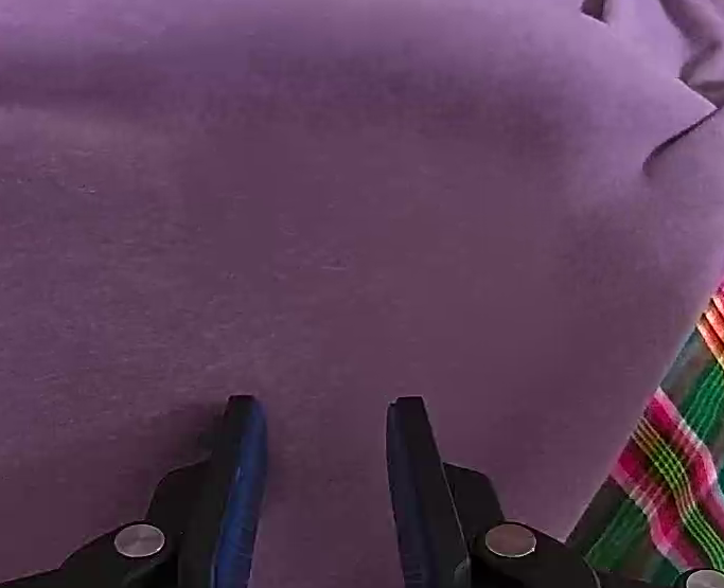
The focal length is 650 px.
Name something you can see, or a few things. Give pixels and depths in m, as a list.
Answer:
- purple cloth (41, 197): 0.108 m

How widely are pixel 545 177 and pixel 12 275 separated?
0.145 metres

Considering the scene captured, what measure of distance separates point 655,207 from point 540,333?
7.3 centimetres

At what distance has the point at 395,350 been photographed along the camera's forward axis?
147 millimetres

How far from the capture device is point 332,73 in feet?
0.482

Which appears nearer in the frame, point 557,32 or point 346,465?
point 346,465

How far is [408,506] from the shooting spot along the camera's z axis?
0.309ft

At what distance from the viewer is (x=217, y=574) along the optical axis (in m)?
0.076

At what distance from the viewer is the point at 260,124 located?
13.8 centimetres

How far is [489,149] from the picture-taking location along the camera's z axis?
0.574 feet

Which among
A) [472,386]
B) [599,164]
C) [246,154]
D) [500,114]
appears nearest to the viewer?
[246,154]

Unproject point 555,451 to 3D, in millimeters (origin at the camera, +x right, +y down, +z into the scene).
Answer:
(50, 41, 161)

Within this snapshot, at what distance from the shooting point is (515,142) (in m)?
0.180

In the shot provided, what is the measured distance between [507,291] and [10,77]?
12.8 centimetres

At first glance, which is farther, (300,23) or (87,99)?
(300,23)

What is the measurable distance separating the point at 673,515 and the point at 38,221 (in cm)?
19.4

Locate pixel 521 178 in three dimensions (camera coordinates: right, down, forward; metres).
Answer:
(0.045, -0.032, 0.180)

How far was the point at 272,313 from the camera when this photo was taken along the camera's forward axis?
0.134 m
